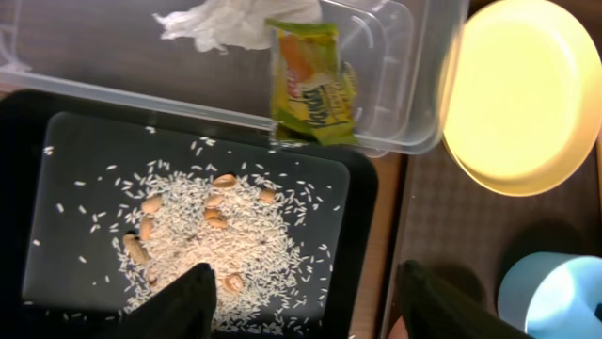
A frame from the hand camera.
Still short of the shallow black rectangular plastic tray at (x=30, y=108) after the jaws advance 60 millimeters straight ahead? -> yep
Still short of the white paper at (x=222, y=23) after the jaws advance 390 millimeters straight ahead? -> nope
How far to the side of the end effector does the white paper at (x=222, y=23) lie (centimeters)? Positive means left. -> +6
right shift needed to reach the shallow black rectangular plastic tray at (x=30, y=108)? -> nope
